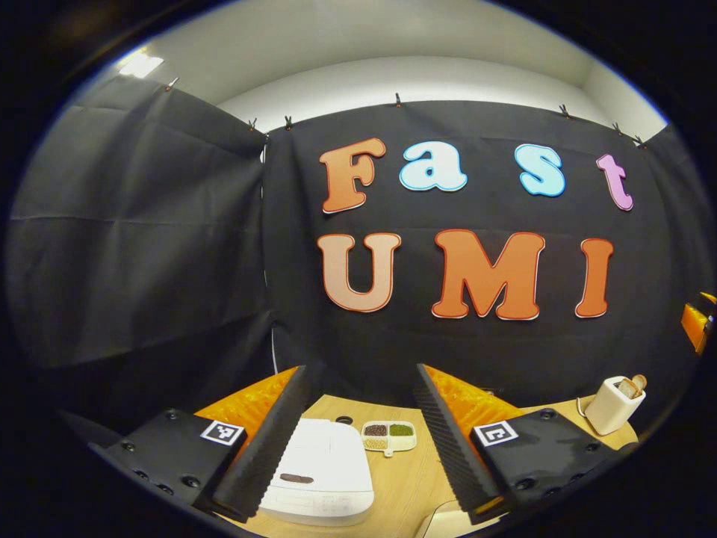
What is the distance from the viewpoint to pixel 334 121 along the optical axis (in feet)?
3.117

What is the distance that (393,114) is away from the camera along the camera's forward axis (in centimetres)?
81.8

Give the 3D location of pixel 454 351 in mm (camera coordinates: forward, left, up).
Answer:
(694, -314, -306)

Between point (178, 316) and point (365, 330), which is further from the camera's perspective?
point (365, 330)

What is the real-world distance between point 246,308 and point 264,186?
675 mm

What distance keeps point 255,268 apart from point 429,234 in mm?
752

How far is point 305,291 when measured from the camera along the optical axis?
1003 mm

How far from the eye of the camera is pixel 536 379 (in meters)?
0.539

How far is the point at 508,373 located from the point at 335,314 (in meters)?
0.689

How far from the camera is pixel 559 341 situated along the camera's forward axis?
52.5cm

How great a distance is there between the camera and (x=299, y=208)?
3.458ft

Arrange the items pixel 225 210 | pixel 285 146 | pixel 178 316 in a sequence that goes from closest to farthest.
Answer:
pixel 178 316 < pixel 225 210 < pixel 285 146

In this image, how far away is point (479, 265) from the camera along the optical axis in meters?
0.671

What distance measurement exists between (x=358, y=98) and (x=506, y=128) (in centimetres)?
76.8

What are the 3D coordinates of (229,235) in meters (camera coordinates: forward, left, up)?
(0.863, 0.524, 0.158)

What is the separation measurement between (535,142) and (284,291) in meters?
1.280

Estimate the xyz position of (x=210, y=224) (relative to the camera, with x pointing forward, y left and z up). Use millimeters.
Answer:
(766, 557, 193)

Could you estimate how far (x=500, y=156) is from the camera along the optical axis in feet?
2.091

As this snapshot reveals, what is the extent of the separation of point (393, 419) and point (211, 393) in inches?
27.43

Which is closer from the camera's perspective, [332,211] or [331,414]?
[331,414]

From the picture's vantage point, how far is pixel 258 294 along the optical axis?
3.343ft

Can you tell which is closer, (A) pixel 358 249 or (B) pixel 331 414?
(B) pixel 331 414

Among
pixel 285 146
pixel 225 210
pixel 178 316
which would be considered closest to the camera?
pixel 178 316
